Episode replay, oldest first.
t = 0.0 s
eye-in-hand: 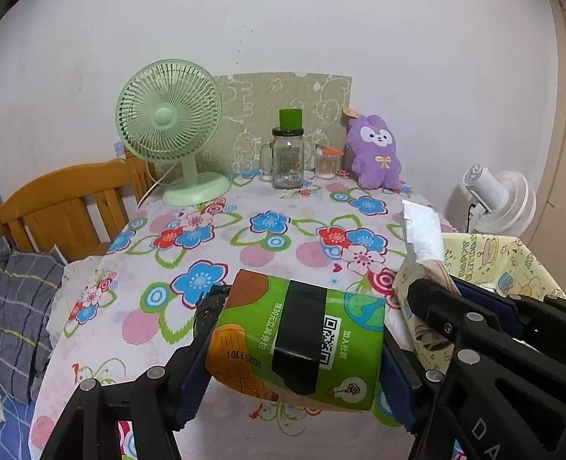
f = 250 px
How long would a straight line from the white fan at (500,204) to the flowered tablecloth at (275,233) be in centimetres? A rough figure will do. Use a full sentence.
The 3D distance between the white fan at (500,204) and the flowered tablecloth at (275,233) comes to 74 centimetres.
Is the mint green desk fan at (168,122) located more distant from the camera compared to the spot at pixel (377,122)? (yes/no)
no
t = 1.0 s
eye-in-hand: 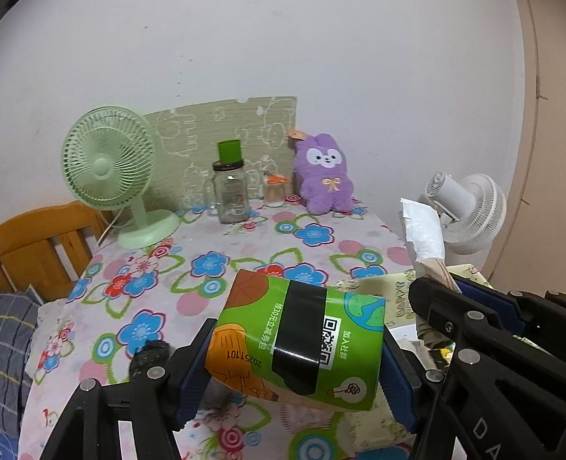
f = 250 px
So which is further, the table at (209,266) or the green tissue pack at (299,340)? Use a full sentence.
Of the table at (209,266) and the green tissue pack at (299,340), the one farther from the camera is the table.
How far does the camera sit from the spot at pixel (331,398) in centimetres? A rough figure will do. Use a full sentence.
The spot at pixel (331,398) appears at a camera distance of 8 centimetres.
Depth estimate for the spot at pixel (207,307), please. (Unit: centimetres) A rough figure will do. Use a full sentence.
Along the camera's viewing axis, the spot at pixel (207,307) is 35 centimetres out.
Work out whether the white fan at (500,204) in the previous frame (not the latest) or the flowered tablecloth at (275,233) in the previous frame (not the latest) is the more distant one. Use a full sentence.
Comparing the white fan at (500,204) in the previous frame (not the latest) with the flowered tablecloth at (275,233) in the previous frame (not the latest), the object at greater depth is the white fan.
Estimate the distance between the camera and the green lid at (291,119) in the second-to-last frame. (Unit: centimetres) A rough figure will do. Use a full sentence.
The distance between the camera and the green lid at (291,119) in the second-to-last frame comes out to 52 centimetres.
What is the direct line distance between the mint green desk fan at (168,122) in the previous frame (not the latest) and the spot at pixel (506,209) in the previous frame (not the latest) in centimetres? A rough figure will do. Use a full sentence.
From the mint green desk fan at (168,122) in the previous frame (not the latest) to the spot at pixel (506,209) in the previous frame (not the latest) it is 93 centimetres.
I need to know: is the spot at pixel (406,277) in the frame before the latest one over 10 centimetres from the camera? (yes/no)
yes
